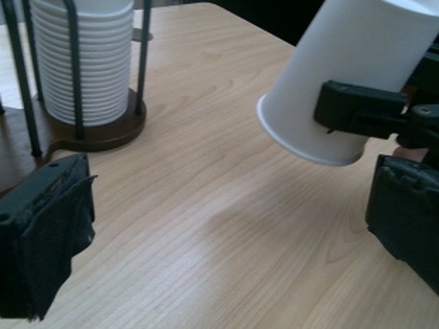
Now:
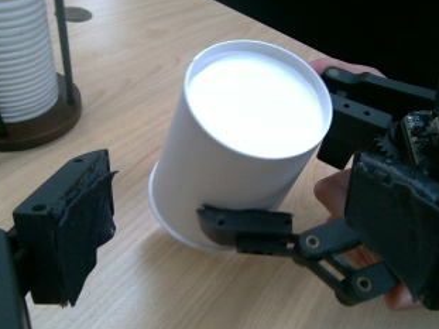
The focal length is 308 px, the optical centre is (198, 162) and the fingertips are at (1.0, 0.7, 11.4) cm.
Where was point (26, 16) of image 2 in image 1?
[119, 34]
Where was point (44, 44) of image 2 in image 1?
[127, 59]
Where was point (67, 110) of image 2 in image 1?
[134, 120]
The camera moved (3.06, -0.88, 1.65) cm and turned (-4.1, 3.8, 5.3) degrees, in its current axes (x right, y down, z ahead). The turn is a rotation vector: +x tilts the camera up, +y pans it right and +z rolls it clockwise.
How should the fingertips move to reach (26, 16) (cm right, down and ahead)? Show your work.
In image 1: (119, 34)
Lens distortion: small
With the camera's turn undone = (119, 34) rotated by (4.1, -3.8, -5.3) degrees = (81, 14)
Shift in x = 81 − 26 = 55 px
Pixels from centre = 81 − 198 = -117 px
Depth = (focal length × move right − pixels from centre × move ahead) / shift = (308 × 3.06 − (-117) × 1.65) / 55 = (942.48 − (-193.05)) / 55 = 1135.53 / 55 = 20.6 cm
Right of the camera ≈ -11.7 cm
Down from the camera ≈ -10.0 cm
From the fingertips = (right, down, depth) − fingertips = (-11.7, -10.0, 20.6) − (1.0, 0.7, 11.4) = (-12.7, -10.7, 9.2) cm
Between the fingers? no
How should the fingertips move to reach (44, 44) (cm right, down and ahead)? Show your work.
In image 1: (127, 59)
Lens distortion: small
With the camera's turn undone = (127, 59) rotated by (4.1, -3.8, -5.3) degrees = (92, 40)
Shift in x = 92 − 44 = 48 px
Pixels from centre = 92 − 198 = -106 px
Depth = (focal length × move right − pixels from centre × move ahead) / shift = (308 × 3.06 − (-106) × 1.65) / 48 = (942.48 − (-174.9)) / 48 = 1117.38 / 48 = 23.3 cm
Right of the camera ≈ -11.8 cm
Down from the camera ≈ -9.1 cm
From the fingertips = (right, down, depth) − fingertips = (-11.8, -9.1, 23.3) − (1.0, 0.7, 11.4) = (-12.8, -9.8, 11.9) cm
Between the fingers? no
